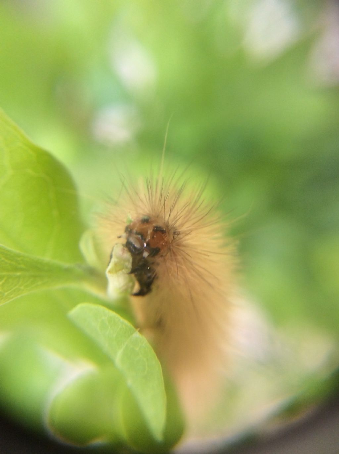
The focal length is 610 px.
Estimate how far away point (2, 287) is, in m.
0.035
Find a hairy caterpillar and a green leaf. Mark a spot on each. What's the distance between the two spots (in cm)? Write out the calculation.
Hairy caterpillar: at (177, 277), depth ≈ 4.2 cm
Green leaf: at (128, 359), depth ≈ 3.5 cm
Offset in the image plane ≈ 0.5 cm
Depth offset = 4.2 − 3.5 = 0.7 cm
Distance = √(offset in the image plane² + depth offset²) = √(0.5² + 0.7²) = 0.9 cm
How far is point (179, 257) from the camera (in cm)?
4.3
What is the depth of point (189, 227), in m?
0.044
